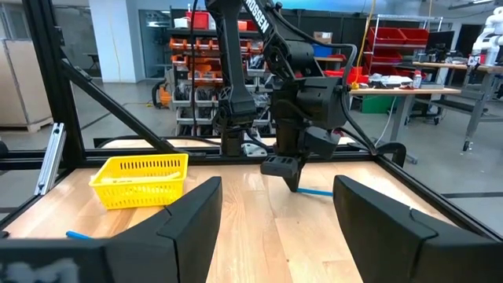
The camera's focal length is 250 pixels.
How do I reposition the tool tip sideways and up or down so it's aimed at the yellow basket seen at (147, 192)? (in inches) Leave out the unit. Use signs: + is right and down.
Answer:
(-7.6, 7.0)
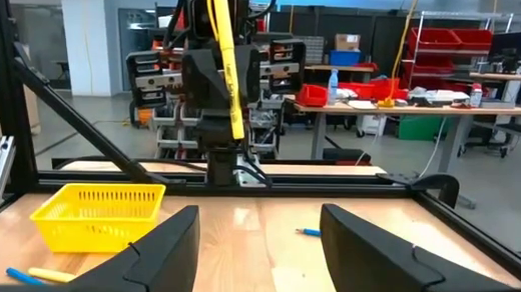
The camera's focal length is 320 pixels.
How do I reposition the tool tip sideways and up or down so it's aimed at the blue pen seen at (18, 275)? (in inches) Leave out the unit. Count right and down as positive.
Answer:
(-9.9, 7.7)
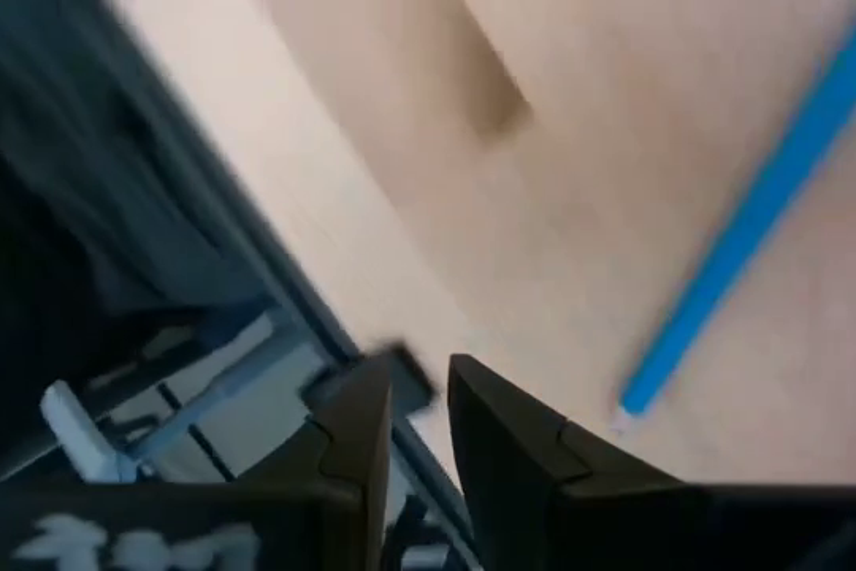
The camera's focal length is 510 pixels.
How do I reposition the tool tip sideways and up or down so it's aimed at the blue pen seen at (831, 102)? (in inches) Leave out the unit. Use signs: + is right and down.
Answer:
(3.1, -2.2)
